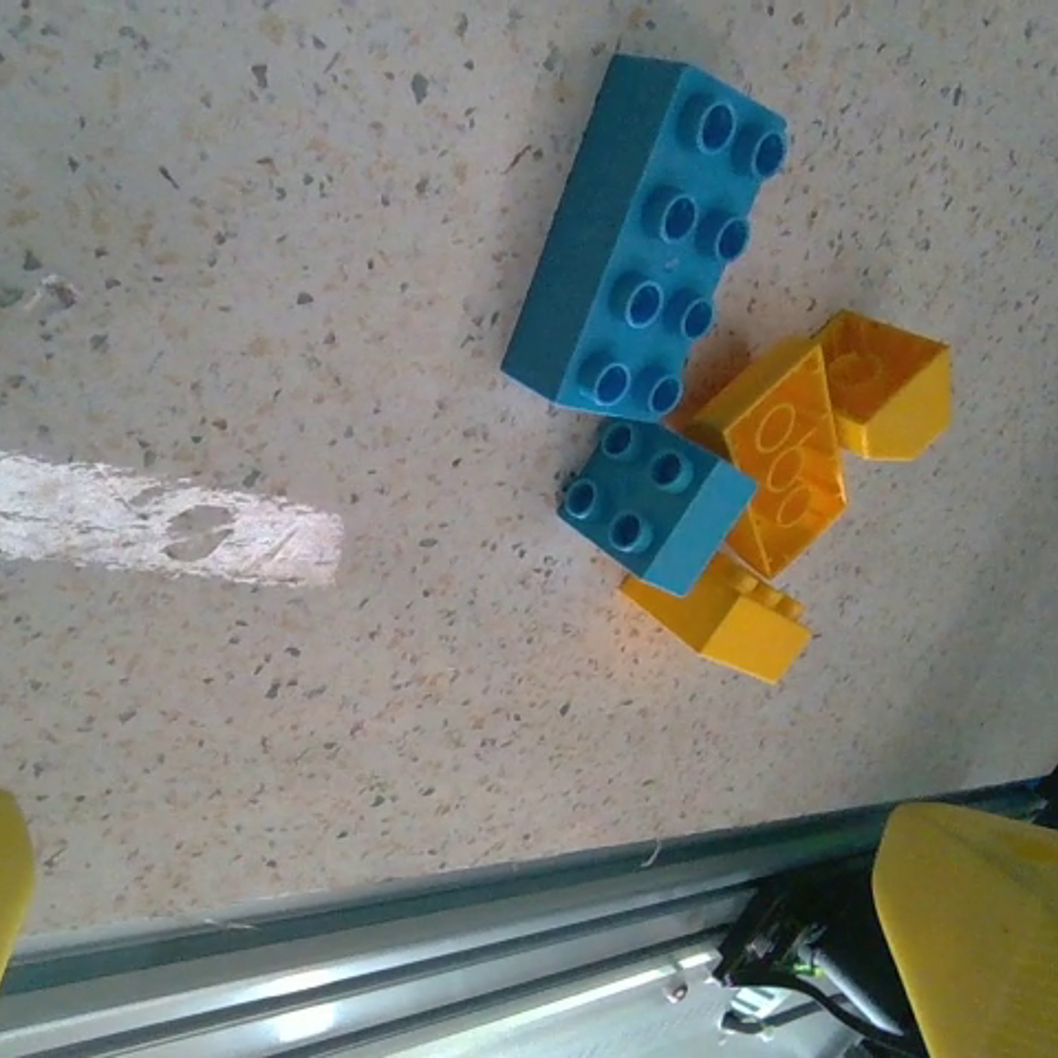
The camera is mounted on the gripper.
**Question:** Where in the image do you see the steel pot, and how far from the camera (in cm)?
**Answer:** no steel pot visible

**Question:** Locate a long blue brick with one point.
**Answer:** (649, 232)

